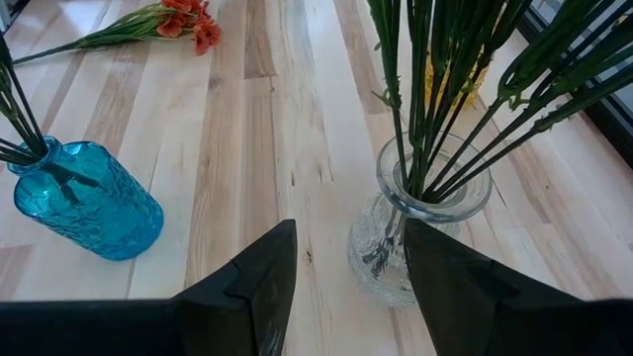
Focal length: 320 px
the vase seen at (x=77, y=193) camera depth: 20.6 cm
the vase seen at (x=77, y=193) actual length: 10.6 cm
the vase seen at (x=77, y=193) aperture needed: 6.3 cm
